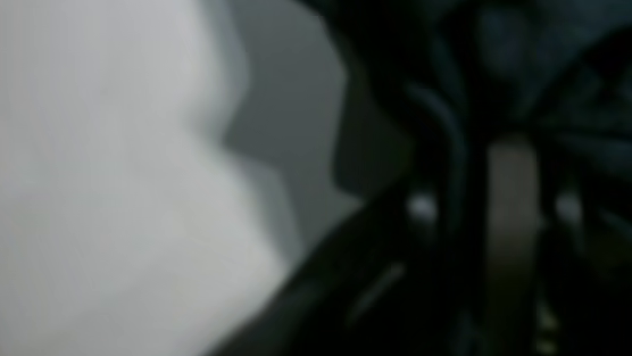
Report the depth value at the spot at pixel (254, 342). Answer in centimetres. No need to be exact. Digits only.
7
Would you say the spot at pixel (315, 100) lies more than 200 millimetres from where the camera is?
No
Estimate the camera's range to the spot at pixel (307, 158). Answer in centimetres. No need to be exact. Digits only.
12
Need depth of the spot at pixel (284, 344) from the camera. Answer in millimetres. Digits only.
70
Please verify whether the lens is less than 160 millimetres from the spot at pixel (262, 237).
Yes
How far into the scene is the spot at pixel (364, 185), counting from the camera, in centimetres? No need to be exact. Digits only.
12
